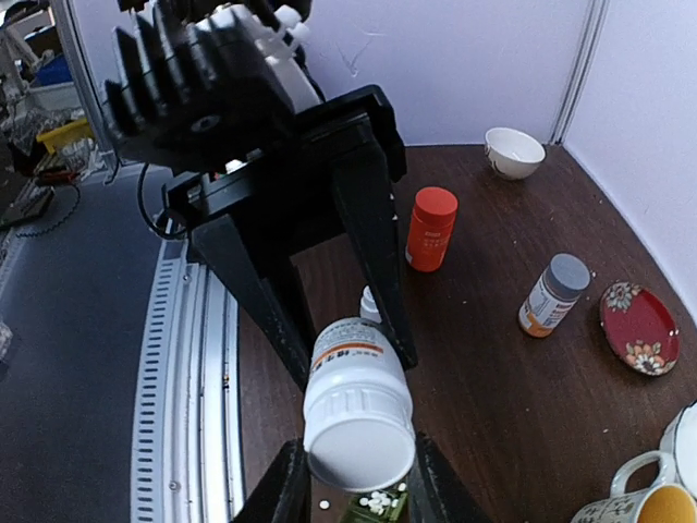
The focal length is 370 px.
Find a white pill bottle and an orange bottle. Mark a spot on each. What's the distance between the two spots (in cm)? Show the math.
White pill bottle: pixel (356, 409), depth ~ 8.7 cm
Orange bottle: pixel (433, 213), depth ~ 41.7 cm
Offset in the image plane ~ 12.8 cm
Depth offset = 41.7 - 8.7 = 33.0 cm
Distance = sqrt(offset in the image plane**2 + depth offset**2) = sqrt(12.8**2 + 33.0**2) = 35.4 cm
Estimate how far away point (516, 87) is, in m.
0.695
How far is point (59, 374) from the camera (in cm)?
36.3
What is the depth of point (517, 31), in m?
0.594
